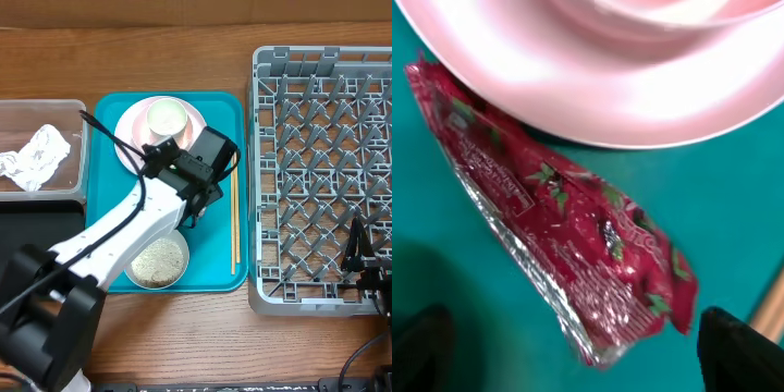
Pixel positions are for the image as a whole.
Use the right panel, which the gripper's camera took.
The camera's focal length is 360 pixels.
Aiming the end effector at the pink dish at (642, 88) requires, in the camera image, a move up.
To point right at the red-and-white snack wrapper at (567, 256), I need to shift 3 mm left and 0 mm up.
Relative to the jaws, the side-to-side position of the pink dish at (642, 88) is 26 mm right.
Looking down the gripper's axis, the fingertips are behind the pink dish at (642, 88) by 73 mm.
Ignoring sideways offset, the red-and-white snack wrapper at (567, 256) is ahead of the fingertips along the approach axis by 30 mm.
